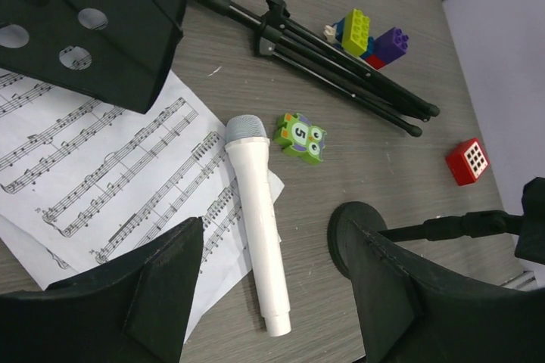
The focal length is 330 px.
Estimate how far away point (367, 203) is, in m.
0.485
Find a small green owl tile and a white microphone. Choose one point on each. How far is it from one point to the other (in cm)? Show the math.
Small green owl tile: pixel (299, 136), depth ≈ 41.7 cm
White microphone: pixel (246, 138), depth ≈ 33.8 cm
Difference in the image plane ≈ 6.1 cm
Depth difference = 41.7 - 33.8 = 7.9 cm
Total distance = √(difference in the image plane² + depth difference²) = √(6.1² + 7.9²) = 10.0 cm
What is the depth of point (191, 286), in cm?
12.6
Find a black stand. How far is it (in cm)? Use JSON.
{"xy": [286, 41], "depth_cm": 42.7}
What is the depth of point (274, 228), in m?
0.344
